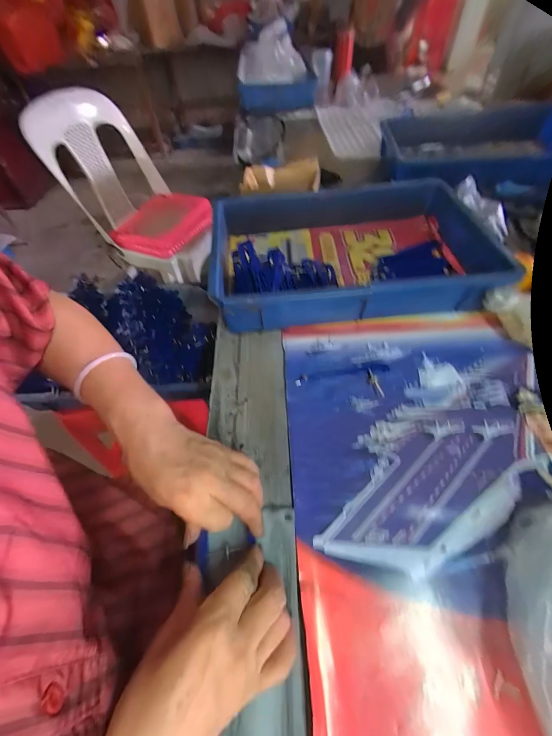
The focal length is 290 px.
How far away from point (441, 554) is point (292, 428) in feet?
0.620

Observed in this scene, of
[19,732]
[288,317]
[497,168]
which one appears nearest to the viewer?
[19,732]

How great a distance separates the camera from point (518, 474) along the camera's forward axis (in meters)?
0.315

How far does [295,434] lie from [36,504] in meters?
0.241

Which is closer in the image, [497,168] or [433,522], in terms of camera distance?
[433,522]

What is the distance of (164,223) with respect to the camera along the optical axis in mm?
1269

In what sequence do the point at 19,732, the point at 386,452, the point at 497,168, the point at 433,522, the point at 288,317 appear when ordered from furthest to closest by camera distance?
the point at 497,168 → the point at 288,317 → the point at 386,452 → the point at 433,522 → the point at 19,732

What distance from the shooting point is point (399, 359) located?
412 millimetres

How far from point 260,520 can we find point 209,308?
56.8 centimetres

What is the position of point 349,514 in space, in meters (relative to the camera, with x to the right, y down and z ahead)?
(0.075, 0.150, 0.300)

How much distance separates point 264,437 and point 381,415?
146 millimetres

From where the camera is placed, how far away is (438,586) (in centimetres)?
26.4

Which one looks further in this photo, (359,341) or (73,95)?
(73,95)

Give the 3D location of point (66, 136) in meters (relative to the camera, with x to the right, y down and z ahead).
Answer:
(-0.665, -0.734, 0.931)

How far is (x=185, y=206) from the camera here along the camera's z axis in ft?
3.932

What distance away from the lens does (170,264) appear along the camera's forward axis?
1028 mm

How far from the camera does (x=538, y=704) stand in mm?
200

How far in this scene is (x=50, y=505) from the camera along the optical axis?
19.8cm

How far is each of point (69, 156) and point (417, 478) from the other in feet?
4.494

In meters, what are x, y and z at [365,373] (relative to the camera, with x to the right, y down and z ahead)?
(0.121, 0.007, 0.398)

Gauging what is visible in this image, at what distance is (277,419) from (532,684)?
28.7 centimetres

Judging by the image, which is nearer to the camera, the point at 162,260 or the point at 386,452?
the point at 386,452

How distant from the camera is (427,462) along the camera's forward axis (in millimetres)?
328
